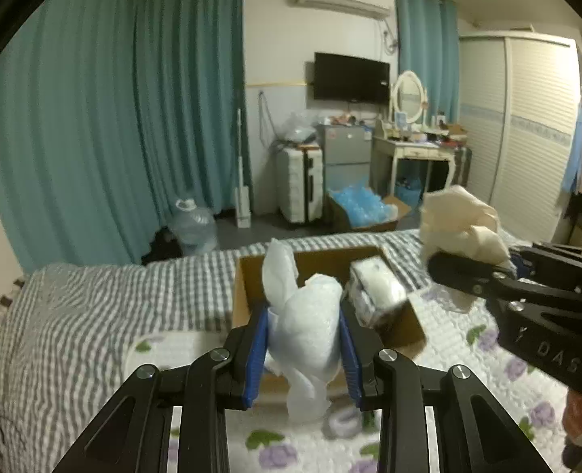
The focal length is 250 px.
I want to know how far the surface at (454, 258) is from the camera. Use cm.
About 11.8 centimetres
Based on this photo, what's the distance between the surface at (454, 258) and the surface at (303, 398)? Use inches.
About 4.3 inches
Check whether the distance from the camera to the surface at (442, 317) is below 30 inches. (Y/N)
Y
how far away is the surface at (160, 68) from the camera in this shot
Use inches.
About 57.7 inches
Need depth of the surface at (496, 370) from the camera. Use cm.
About 25.2 centimetres
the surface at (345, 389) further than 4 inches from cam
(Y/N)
Y
